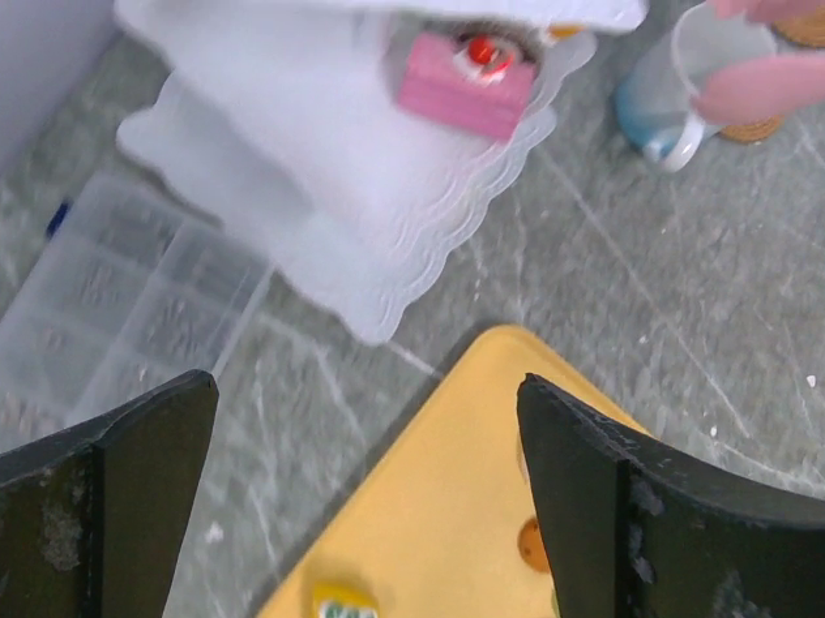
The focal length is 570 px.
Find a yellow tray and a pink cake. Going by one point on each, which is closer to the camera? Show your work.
Yellow tray: pixel (417, 544), depth ≈ 40.9 cm
Pink cake: pixel (474, 98), depth ≈ 30.1 cm
Comparison: 30.1 < 40.9
Answer: pink cake
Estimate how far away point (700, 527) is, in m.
0.064
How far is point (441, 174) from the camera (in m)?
0.315
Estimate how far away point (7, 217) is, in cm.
39.9
